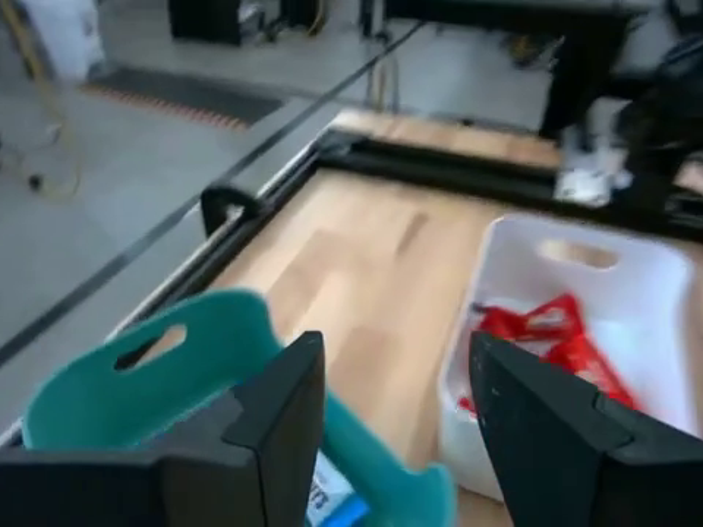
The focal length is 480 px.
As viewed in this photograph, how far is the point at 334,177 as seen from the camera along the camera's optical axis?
0.573 metres

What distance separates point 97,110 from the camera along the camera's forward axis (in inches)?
115.54

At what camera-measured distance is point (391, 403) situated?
33.5 centimetres

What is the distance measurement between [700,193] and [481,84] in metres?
2.910

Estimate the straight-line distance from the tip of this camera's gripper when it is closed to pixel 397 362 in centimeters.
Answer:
26.1

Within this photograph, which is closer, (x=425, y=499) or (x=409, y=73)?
(x=425, y=499)

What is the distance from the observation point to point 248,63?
11.666 feet

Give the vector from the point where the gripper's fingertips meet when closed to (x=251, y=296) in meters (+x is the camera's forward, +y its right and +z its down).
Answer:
(0.197, -0.076, 0.001)

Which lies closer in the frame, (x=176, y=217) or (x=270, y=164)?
(x=176, y=217)

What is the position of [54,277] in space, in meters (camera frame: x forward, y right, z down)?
(1.755, -1.100, 0.052)

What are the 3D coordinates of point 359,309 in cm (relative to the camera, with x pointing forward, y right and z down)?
(40.7, 0.7, 3.9)

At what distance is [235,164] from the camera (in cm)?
238.3

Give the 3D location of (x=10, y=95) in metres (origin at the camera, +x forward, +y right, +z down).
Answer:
(3.103, -2.230, -1.098)

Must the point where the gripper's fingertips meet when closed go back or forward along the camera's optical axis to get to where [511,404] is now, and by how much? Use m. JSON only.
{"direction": "back", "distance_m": 0.028}

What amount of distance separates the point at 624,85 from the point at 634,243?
16.62 inches

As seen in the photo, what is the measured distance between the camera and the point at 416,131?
65.5cm

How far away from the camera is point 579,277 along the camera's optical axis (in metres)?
0.371

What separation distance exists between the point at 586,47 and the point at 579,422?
807 mm

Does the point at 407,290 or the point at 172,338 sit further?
the point at 407,290

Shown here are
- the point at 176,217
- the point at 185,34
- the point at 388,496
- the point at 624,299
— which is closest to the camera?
the point at 388,496

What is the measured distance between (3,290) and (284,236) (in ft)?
5.578

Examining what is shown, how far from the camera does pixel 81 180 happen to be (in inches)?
89.92

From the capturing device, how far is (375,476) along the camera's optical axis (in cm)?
26.4

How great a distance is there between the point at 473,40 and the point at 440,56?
53.0cm

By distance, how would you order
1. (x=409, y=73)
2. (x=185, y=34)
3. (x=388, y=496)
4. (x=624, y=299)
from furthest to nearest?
(x=185, y=34) → (x=409, y=73) → (x=624, y=299) → (x=388, y=496)

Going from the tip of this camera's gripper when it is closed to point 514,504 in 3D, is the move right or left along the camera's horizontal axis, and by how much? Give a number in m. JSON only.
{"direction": "right", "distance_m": 0.017}

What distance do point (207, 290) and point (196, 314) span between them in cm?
12.5
